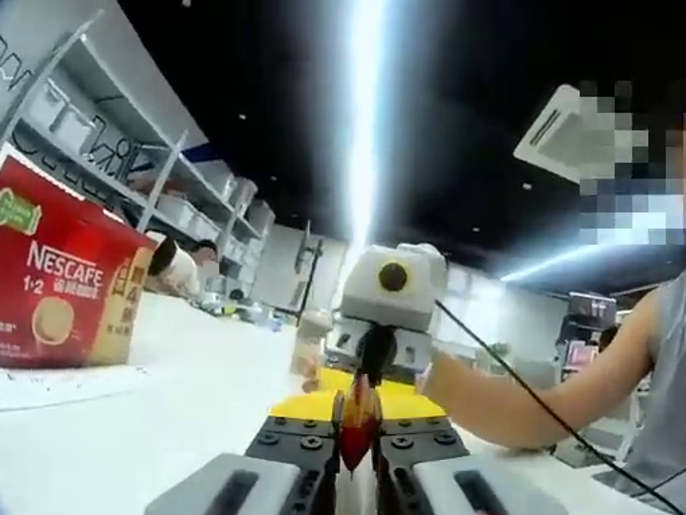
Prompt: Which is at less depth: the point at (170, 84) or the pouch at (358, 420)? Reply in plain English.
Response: Of the two, the point at (170, 84) and the pouch at (358, 420), the one nearest the camera is the pouch at (358, 420).

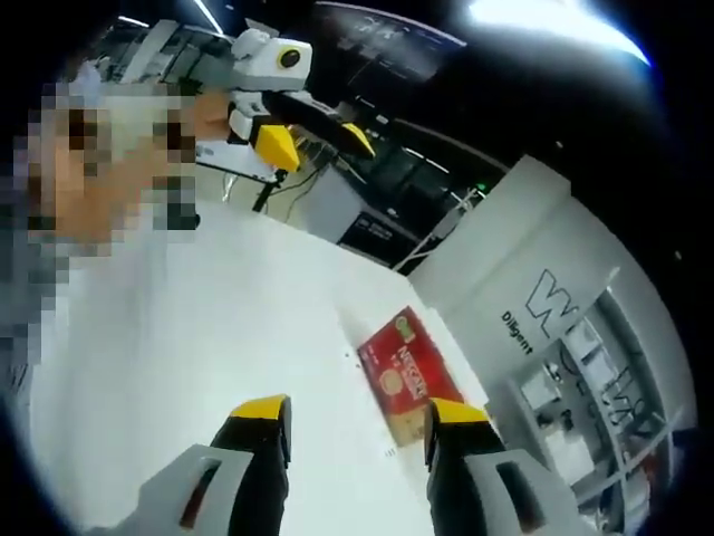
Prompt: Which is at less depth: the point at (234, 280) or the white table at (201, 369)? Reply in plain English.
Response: Of the two, the point at (234, 280) and the white table at (201, 369), the one nearest the camera is the white table at (201, 369).

